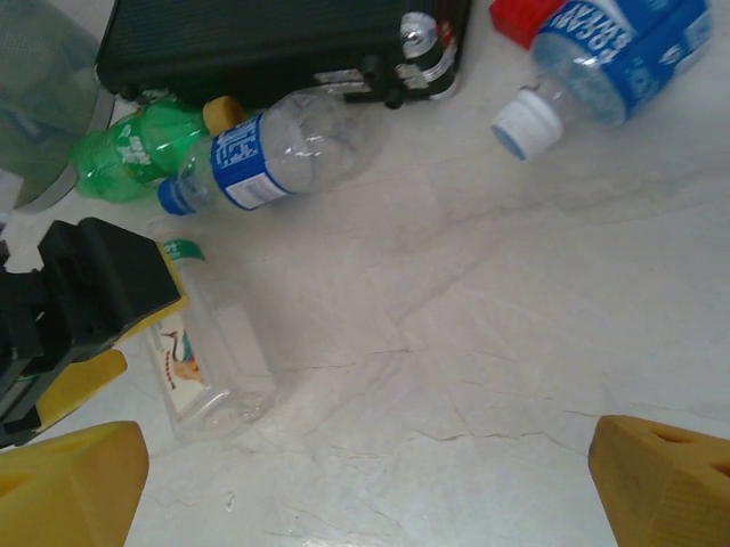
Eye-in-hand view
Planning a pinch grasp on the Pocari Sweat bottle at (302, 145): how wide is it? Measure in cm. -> 5.1cm
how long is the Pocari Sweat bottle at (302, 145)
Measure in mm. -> 160mm
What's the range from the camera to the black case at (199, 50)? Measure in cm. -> 31.0cm
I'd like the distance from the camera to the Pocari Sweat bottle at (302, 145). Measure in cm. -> 26.8cm
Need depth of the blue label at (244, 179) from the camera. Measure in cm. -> 28.3cm
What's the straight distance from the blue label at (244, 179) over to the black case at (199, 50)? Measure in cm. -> 10.7cm
